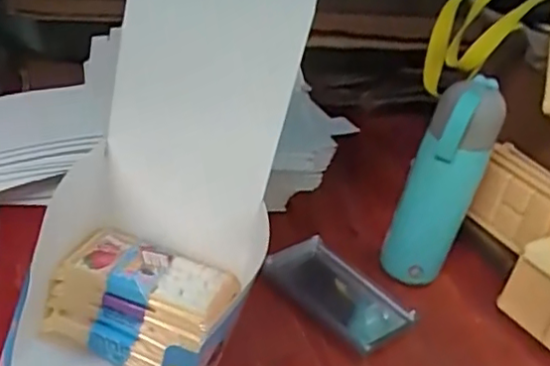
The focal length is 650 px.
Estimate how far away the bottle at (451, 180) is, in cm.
64.6
